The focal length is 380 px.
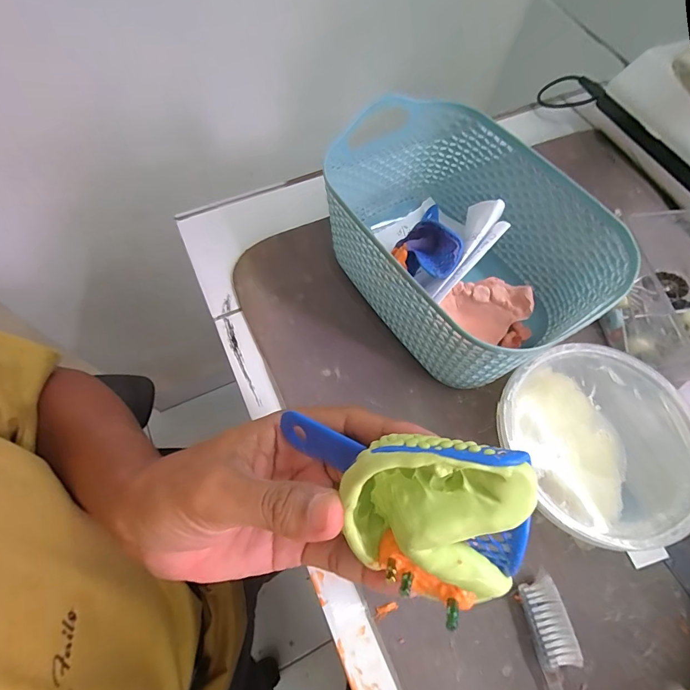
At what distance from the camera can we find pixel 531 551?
21.3 centimetres

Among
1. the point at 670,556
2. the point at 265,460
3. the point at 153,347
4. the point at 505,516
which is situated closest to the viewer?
the point at 505,516

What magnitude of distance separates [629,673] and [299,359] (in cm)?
24.2

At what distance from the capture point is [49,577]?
20.0 centimetres

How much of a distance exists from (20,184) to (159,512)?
45.4cm

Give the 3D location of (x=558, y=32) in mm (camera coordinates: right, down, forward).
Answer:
(286, -418, 509)

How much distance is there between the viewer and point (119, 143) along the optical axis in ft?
1.356

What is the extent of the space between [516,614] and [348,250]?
0.224 meters

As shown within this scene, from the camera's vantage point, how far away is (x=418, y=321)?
0.693 feet

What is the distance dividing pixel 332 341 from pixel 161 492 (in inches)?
5.53

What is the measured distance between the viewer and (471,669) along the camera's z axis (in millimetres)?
191

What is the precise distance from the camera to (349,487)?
135 millimetres

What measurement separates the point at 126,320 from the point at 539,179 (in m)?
0.656

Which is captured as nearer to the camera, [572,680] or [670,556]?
[572,680]

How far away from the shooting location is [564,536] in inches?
8.53

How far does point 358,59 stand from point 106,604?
0.570 meters

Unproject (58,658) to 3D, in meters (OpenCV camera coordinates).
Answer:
(-0.142, 0.155, 0.190)

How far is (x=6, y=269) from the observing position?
502 mm

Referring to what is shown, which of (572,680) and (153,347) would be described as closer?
(572,680)

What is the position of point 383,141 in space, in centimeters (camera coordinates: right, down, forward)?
(2.5, -13.3, 25.0)

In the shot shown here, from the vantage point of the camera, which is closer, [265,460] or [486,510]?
[486,510]

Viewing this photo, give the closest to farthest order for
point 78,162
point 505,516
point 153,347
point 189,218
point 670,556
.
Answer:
point 505,516 → point 670,556 → point 189,218 → point 78,162 → point 153,347

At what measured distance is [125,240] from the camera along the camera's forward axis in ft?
1.759
